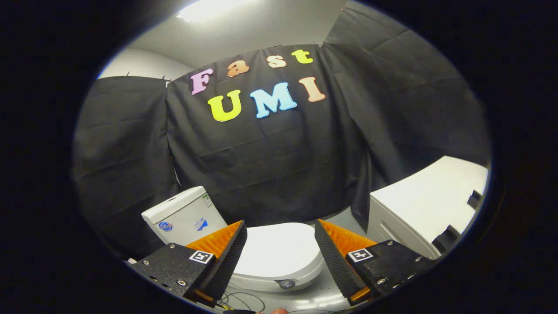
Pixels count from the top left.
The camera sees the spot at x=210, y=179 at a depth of 113.5 cm.
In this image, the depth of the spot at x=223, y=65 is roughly 108.0 cm.
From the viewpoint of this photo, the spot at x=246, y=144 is 112.4 cm away.
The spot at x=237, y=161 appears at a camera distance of 113.2 cm.
